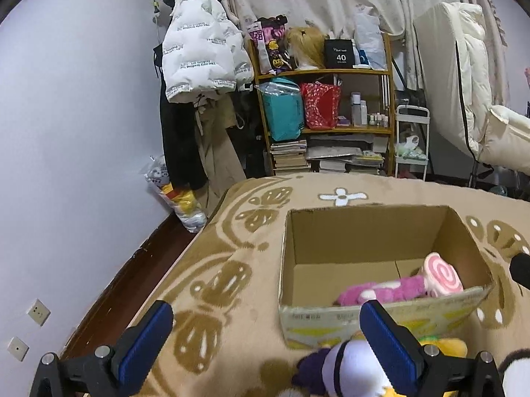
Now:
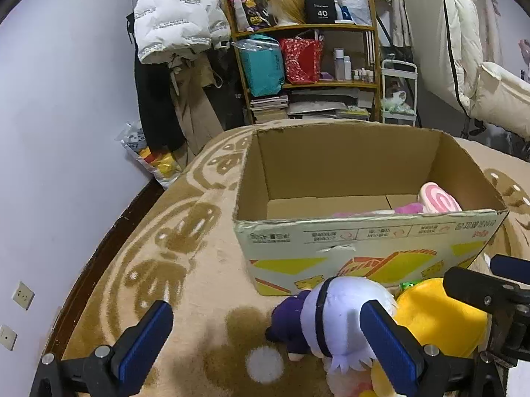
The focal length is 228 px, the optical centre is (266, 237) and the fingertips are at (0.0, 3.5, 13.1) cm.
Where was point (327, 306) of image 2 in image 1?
[343, 364]
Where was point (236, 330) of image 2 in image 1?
[267, 376]
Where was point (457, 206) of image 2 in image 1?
[455, 274]
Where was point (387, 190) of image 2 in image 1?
[397, 255]
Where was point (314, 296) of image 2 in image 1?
[334, 355]
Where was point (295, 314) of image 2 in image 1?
[318, 367]
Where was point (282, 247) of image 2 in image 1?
[313, 322]
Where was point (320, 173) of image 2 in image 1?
[341, 245]
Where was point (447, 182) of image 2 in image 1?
[449, 251]
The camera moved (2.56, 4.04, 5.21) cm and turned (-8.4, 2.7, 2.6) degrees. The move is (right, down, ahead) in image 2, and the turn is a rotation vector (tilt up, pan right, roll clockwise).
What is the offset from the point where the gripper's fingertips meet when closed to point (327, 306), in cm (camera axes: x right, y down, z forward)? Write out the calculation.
In image 1: (343, 364)
Lens distortion: too large to triangulate
Estimated depth ≈ 14.6 cm
Right of the camera ≈ 4.1 cm
Down from the camera ≈ 4.7 cm
From the fingertips = (right, down, depth) - fingertips = (4.1, 4.7, 14.6) - (0.0, 3.5, 13.1) = (4.1, 1.2, 1.5) cm
Would closing now pinch that exact spot? maybe
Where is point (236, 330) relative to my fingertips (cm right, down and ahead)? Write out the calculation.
In image 1: (267, 376)
Lens distortion: too large to triangulate
Estimated depth ≈ 20.5 cm
Right of the camera ≈ -3.0 cm
Down from the camera ≈ 8.9 cm
From the fingertips = (right, down, depth) - fingertips = (-3.0, 8.9, 20.5) - (0.0, 3.5, 13.1) = (-3.0, 5.4, 7.4) cm
Would closing now pinch that exact spot? no
